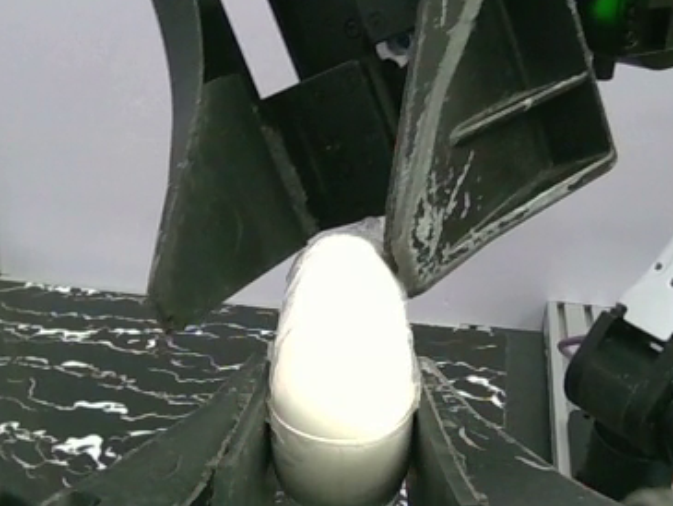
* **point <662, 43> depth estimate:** 29.2 cm
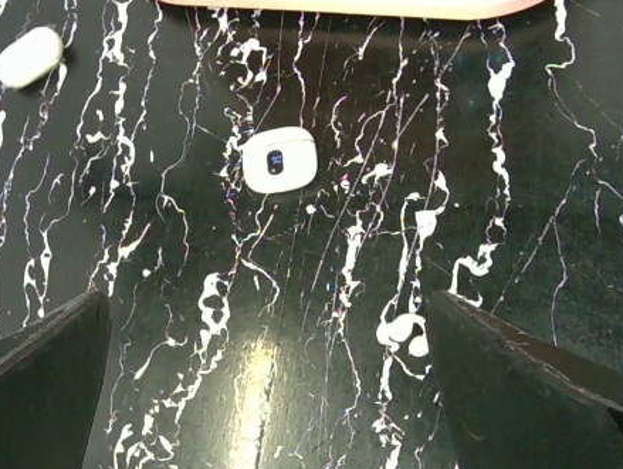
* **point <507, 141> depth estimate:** 37.7 cm
